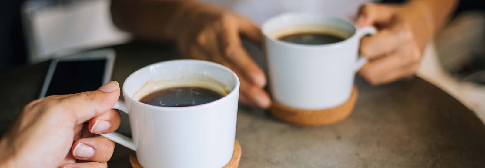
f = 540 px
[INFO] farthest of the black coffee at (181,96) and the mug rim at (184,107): the black coffee
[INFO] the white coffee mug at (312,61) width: 9 centimetres
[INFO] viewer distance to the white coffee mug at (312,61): 45 centimetres
